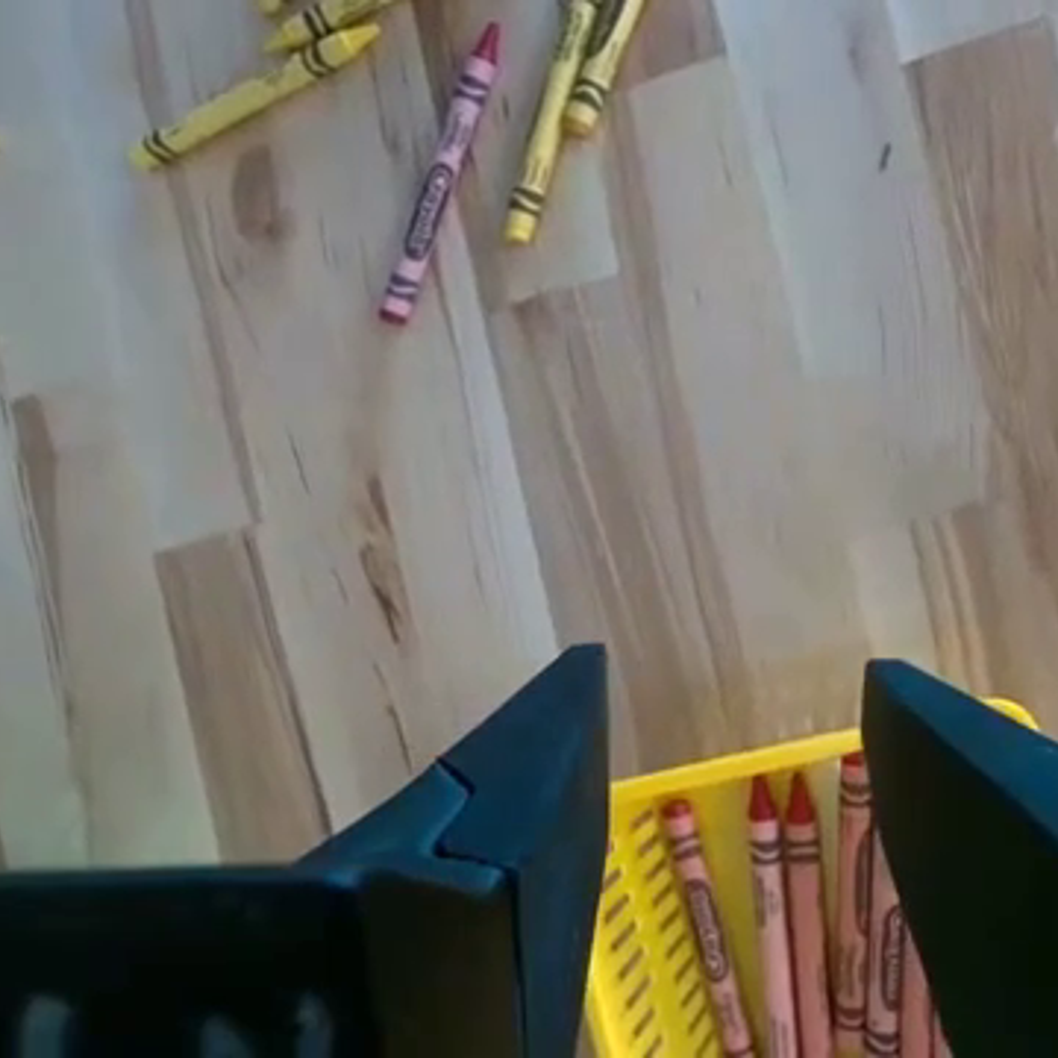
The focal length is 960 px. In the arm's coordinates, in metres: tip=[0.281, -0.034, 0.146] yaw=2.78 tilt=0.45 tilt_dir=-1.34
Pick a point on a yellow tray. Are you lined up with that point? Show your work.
Yellow tray: at (648, 1003)
Spot straight below the gripper: (860, 605)
Gap right in the picture: about -0.050 m
Gap up in the picture: about -0.098 m
Picture right, in the arm's axes = (cos(yaw), sin(yaw)) = (cos(2.78), sin(2.78)) = (-0.935, 0.354)
Picture up, in the arm's axes = (-sin(yaw), cos(yaw)) = (-0.354, -0.935)
Move = gap right * picture right + gap up * picture up = -0.050 * (-0.935, 0.354) + (-0.098) * (-0.354, -0.935) = (0.081, 0.074) m
Goal = tip + move = (0.281, -0.034) + (0.081, 0.074) = (0.362, 0.040) m
Distance to move = sqrt(0.081^2 + 0.074^2) = 0.110 m
Lined up (within 0.02 m)? 0.110 >= 0.02, so no
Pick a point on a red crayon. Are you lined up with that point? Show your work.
Red crayon: at (480, 69)
Spot straight below the gripper: (860, 605)
Gap right in the picture: about -0.107 m
Gap up in the picture: about 0.154 m
Picture right, in the arm's axes = (cos(yaw), sin(yaw)) = (cos(2.78), sin(2.78)) = (-0.935, 0.354)
Picture up, in the arm's axes = (-sin(yaw), cos(yaw)) = (-0.354, -0.935)
Move = gap right * picture right + gap up * picture up = -0.107 * (-0.935, 0.354) + 0.154 * (-0.354, -0.935) = (0.046, -0.182) m
Goal = tip + move = (0.281, -0.034) + (0.046, -0.182) = (0.327, -0.216) m
Distance to move = sqrt(0.046^2 + (-0.182)^2) = 0.188 m
Lined up (within 0.02 m)? 0.188 >= 0.02, so no
